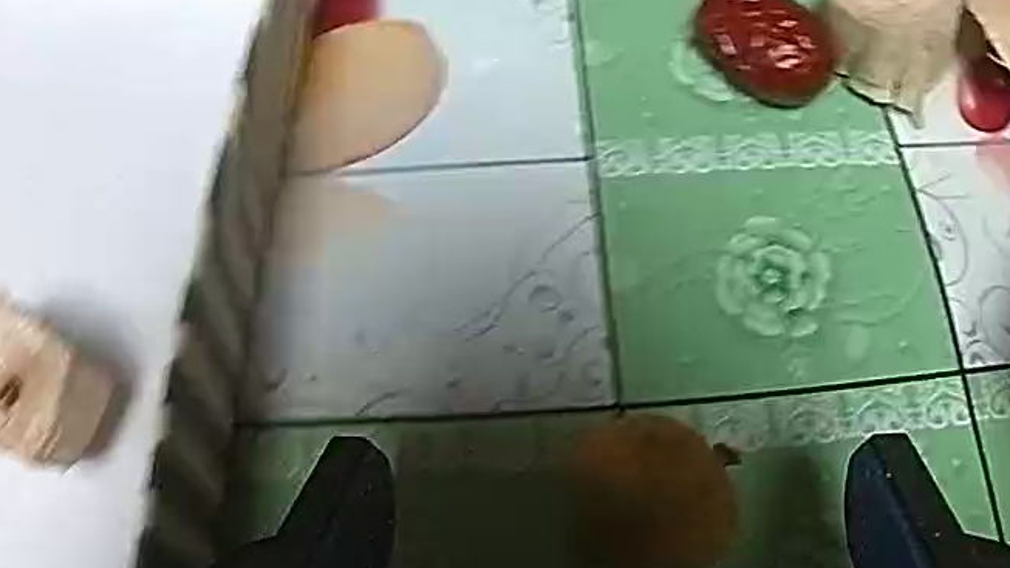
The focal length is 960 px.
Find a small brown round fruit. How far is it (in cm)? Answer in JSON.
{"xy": [655, 496], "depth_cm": 12.8}
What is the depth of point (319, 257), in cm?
15.8
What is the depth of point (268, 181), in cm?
15.2
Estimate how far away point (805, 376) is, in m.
0.15
